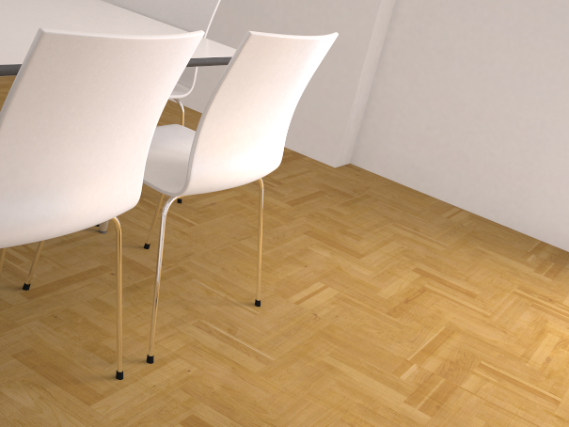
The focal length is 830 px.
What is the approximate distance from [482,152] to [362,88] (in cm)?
71

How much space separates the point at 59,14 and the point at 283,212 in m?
1.34

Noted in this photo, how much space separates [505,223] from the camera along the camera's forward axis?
421 centimetres

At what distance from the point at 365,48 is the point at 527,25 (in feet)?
2.67

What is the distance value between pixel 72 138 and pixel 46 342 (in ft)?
2.59

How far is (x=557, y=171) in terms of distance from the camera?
403 cm

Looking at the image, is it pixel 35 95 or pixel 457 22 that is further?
pixel 457 22

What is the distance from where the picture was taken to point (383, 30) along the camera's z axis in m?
4.29

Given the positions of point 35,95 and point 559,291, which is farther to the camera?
point 559,291

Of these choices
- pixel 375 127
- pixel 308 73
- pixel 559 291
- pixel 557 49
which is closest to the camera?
pixel 308 73

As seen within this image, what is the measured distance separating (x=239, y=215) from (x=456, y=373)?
1.19 meters

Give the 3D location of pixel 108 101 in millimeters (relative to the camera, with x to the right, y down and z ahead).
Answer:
(-353, -226, 1674)

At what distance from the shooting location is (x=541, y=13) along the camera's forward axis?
3.92m

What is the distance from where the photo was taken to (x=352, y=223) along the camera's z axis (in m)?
3.69

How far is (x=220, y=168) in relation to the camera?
7.31ft

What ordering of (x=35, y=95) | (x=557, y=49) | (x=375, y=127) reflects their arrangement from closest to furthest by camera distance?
1. (x=35, y=95)
2. (x=557, y=49)
3. (x=375, y=127)

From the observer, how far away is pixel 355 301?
2953 mm

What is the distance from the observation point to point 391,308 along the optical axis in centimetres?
297

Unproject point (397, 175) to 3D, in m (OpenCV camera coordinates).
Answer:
(0.61, -0.20, 4.46)

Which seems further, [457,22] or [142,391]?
[457,22]

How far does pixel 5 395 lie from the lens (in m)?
2.01

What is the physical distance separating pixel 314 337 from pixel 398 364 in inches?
10.7

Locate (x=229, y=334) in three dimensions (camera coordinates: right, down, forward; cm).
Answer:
(-16, 36, 253)
